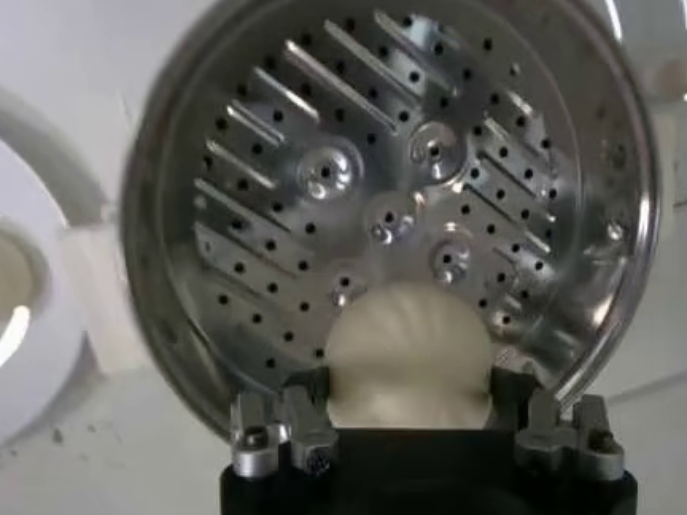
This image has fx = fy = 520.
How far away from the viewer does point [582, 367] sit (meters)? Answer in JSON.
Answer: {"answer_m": 0.305}
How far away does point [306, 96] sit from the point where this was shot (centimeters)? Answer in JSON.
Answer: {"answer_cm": 31.3}
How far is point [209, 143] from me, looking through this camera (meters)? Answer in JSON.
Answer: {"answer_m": 0.309}
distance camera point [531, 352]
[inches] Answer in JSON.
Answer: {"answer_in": 13.5}
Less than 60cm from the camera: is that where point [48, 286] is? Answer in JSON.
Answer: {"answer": true}
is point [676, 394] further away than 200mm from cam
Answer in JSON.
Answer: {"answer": true}
